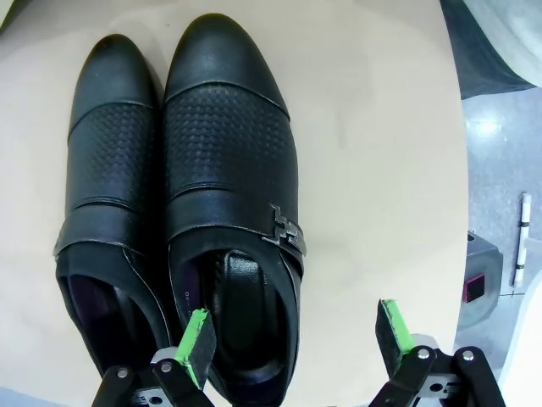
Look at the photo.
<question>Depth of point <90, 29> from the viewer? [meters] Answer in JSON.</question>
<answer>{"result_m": 0.209}</answer>
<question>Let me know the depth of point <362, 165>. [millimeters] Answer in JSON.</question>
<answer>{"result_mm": 216}</answer>
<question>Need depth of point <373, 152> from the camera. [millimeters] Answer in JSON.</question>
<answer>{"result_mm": 214}</answer>
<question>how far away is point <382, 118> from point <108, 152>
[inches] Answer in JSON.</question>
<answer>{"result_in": 7.5}</answer>
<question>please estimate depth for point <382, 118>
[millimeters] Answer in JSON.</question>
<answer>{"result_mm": 209}</answer>
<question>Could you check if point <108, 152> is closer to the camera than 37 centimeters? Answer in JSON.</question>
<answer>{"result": true}</answer>
